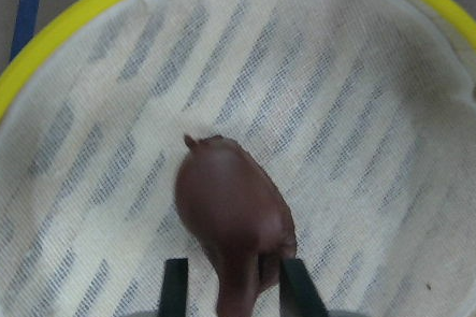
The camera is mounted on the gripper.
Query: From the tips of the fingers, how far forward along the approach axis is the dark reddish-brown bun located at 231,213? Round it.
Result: 1 centimeter ahead.
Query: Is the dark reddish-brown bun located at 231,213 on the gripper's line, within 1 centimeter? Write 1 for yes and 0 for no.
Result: 0
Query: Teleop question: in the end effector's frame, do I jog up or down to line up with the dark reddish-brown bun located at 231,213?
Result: You'd move up.
